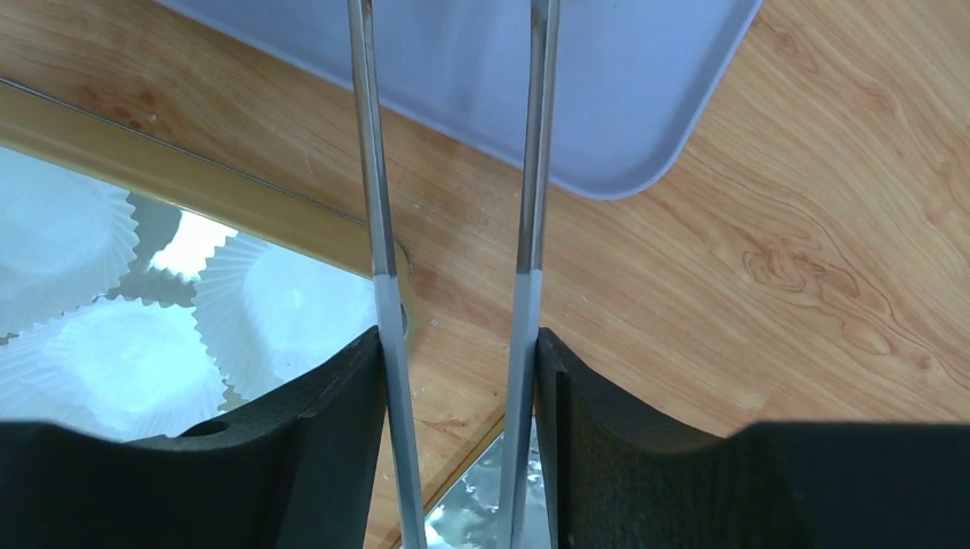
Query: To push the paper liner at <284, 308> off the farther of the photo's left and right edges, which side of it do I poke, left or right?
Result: left
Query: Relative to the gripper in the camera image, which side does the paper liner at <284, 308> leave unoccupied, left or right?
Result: right
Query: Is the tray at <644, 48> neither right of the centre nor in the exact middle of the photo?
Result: no
